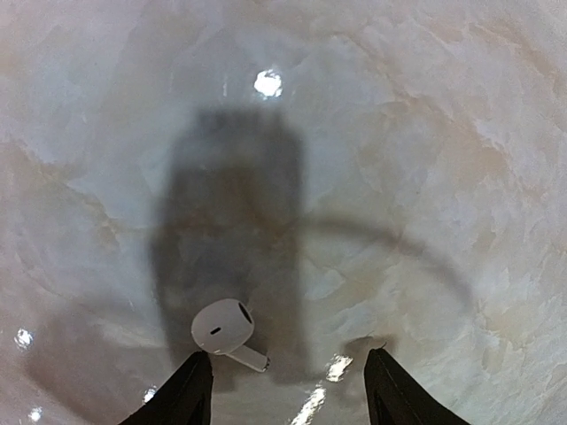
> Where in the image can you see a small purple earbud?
Not in view
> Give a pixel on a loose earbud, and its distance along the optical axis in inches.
(x=223, y=328), 3.4 in
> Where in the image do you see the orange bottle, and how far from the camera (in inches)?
Orange bottle not found
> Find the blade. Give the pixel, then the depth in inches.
Not in this picture
